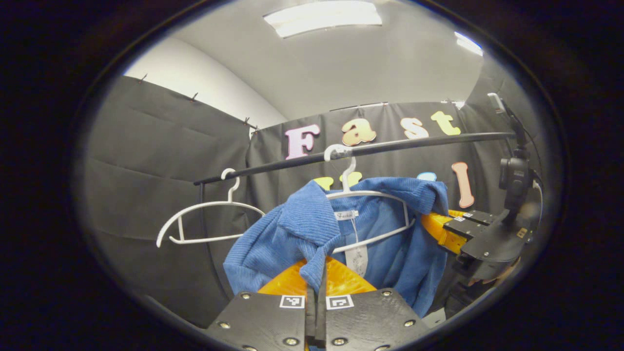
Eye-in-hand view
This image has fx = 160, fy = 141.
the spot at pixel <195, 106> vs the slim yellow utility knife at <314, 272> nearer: Not in frame.
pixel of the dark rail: <390, 145>
